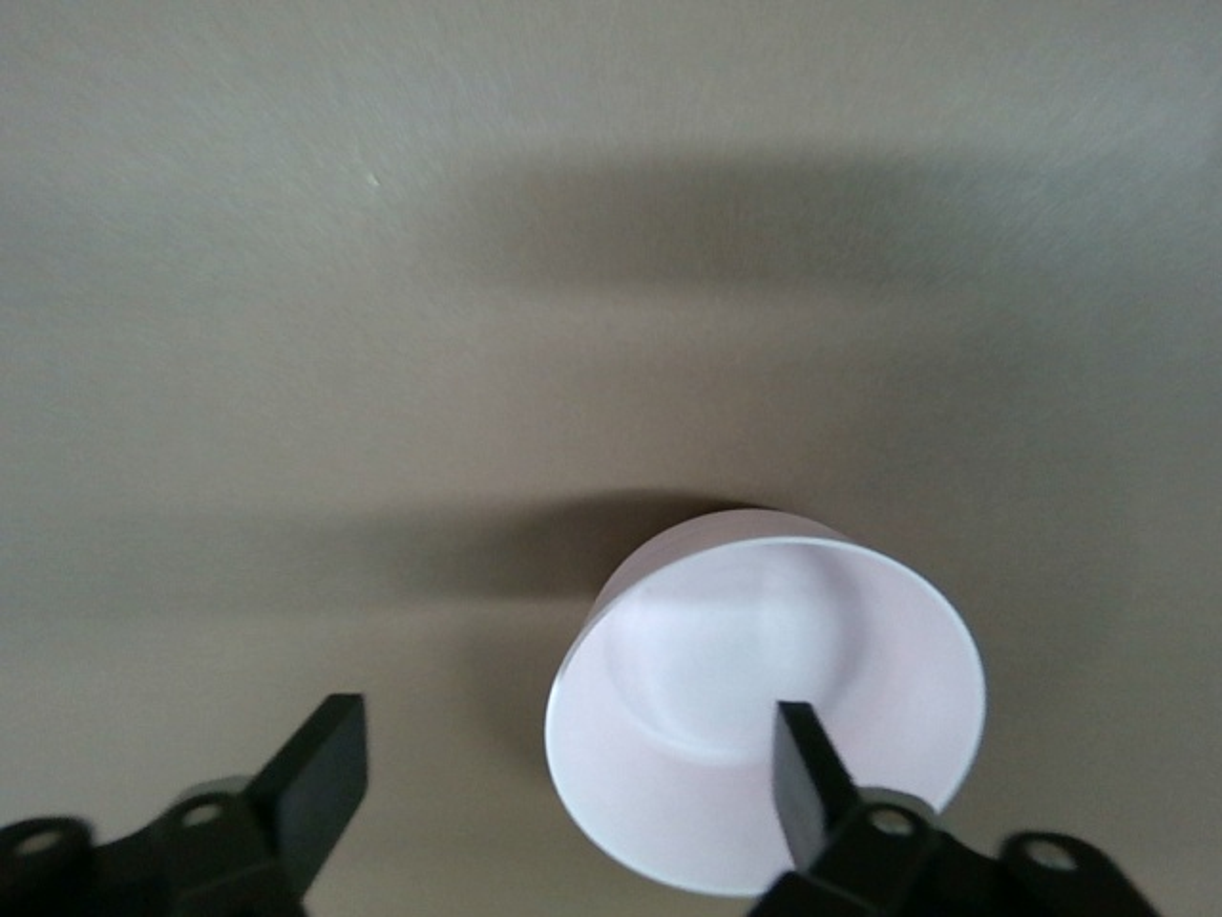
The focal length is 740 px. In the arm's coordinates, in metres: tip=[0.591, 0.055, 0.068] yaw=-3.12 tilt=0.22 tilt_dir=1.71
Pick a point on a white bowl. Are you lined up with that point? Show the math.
White bowl: at (745, 610)
Spot straight below the gripper: (577, 590)
Error right in the picture ≈ 0.054 m
Error up in the picture ≈ -0.007 m
Picture right, in the arm's axes = (cos(yaw), sin(yaw)) = (cos(-3.12), sin(-3.12)) = (-1.000, -0.022)
Picture up, in the arm's axes = (-sin(yaw), cos(yaw)) = (0.022, -1.000)
Move = error right * picture right + error up * picture up = 0.054 * (-1.000, -0.022) + (-0.007) * (0.022, -1.000) = (-0.054, 0.006) m
New position = tip + move = (0.591, 0.055) + (-0.054, 0.006) = (0.537, 0.061) m
Length of the move = sqrt((-0.054)^2 + 0.006^2) = 0.054 m
Lined up (within 0.02 m)? 0.054 >= 0.02, so no
